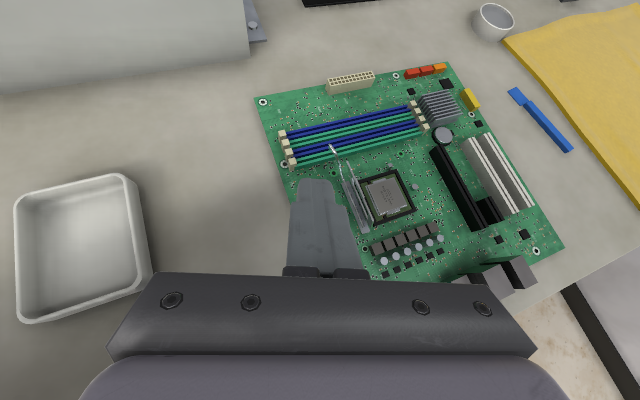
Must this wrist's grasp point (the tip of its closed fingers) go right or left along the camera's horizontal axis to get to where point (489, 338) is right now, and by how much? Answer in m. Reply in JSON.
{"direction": "right", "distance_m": 0.045}

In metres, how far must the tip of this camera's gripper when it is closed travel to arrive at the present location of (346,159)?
0.10

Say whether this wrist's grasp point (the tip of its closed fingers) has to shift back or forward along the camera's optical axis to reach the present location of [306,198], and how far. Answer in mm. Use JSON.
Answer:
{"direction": "back", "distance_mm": 30}

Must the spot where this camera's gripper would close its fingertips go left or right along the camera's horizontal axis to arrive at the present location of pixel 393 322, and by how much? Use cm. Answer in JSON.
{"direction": "right", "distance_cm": 2.2}

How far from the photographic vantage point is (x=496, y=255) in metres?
0.23

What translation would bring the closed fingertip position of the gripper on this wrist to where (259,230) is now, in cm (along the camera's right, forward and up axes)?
(-4.7, 5.1, -2.7)

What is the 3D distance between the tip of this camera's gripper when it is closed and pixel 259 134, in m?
0.12

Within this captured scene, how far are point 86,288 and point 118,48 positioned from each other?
0.646 feet

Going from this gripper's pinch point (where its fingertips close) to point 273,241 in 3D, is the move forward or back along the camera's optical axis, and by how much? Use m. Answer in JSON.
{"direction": "forward", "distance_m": 0.050}

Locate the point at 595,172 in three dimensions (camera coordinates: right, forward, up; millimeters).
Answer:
(323, 283, 32)

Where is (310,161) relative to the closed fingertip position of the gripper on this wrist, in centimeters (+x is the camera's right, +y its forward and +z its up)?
(-0.4, 6.6, 3.4)

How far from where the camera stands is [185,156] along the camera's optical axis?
215mm

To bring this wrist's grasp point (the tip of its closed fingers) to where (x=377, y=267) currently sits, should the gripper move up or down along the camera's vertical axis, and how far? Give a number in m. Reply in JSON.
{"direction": "down", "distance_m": 0.059}

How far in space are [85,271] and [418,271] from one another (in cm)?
25.7

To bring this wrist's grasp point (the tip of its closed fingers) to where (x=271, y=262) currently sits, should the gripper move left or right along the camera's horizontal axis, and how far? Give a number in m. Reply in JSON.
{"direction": "left", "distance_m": 0.035}

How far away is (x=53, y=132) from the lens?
0.673 ft

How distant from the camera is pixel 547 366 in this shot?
3.316 feet

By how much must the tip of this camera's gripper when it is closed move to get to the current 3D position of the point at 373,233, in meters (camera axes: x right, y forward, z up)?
(0.052, 0.061, -0.031)

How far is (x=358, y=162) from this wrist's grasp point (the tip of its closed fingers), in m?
0.10

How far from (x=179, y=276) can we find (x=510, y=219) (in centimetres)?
28.8
